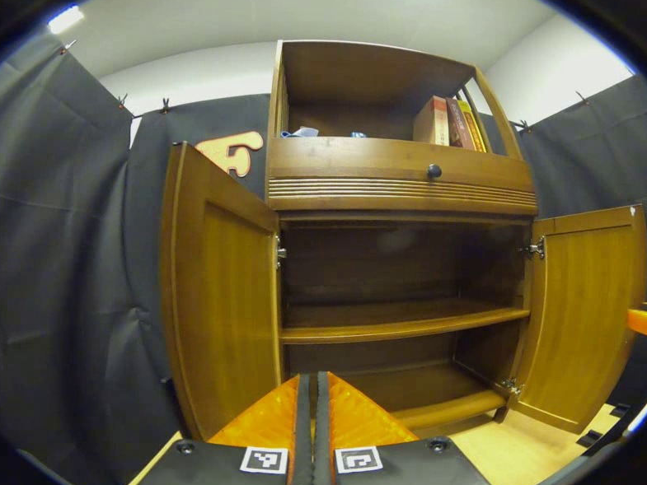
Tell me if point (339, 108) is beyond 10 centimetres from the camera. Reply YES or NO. YES
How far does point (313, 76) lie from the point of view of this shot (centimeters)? ~22.2 centimetres
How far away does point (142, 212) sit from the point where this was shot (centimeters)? ~31.6 centimetres
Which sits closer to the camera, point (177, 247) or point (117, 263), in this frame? point (177, 247)
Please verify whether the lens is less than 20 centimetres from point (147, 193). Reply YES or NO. NO
